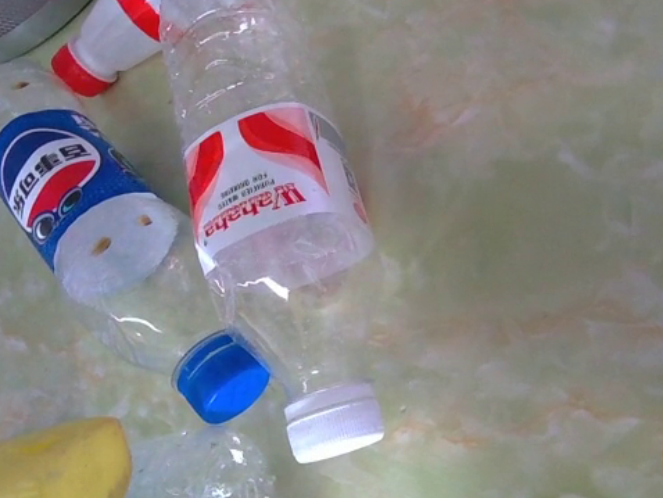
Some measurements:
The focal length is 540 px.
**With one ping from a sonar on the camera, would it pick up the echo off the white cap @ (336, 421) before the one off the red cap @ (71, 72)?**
Yes

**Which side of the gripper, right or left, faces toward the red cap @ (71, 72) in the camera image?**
Left

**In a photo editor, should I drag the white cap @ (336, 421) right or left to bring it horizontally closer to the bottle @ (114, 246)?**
Left

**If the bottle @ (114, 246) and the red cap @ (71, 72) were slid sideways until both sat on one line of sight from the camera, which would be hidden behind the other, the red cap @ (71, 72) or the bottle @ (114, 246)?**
The red cap

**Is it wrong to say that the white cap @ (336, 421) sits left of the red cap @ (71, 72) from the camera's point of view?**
Yes

